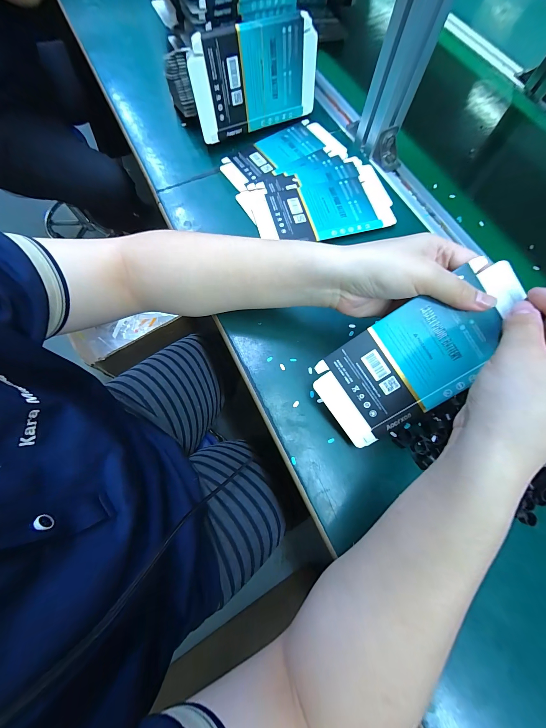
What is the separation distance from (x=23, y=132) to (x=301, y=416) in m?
0.999

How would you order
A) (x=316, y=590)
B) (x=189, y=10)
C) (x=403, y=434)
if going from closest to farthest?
(x=316, y=590) → (x=403, y=434) → (x=189, y=10)

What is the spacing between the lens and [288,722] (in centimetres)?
15.8

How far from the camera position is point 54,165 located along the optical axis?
0.723m

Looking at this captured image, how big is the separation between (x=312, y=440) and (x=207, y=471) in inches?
10.72

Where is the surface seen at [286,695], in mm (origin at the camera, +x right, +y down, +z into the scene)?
(9, 215, 167)

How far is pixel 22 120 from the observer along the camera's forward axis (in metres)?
0.632

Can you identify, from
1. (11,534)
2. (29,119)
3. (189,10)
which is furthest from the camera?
(29,119)

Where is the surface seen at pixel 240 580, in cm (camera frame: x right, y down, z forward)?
(-5.2, 34.5, 41.1)

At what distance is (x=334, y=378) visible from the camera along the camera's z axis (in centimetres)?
23.0

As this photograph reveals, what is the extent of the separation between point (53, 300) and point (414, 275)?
290 mm

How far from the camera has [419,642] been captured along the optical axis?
0.486 ft

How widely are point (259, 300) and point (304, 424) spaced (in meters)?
0.131

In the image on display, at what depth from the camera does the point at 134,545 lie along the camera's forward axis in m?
0.217

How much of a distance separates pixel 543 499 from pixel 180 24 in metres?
0.773

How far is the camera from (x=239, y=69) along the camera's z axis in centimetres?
31.3

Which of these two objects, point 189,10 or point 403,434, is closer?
point 403,434

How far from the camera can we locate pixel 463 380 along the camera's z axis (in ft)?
0.709

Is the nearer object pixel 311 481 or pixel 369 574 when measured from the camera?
pixel 369 574

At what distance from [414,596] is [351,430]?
11.4 cm

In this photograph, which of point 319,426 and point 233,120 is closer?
point 319,426

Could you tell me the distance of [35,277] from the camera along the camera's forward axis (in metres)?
0.208

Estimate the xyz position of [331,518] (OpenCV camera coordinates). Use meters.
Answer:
(0.053, 0.140, 0.233)
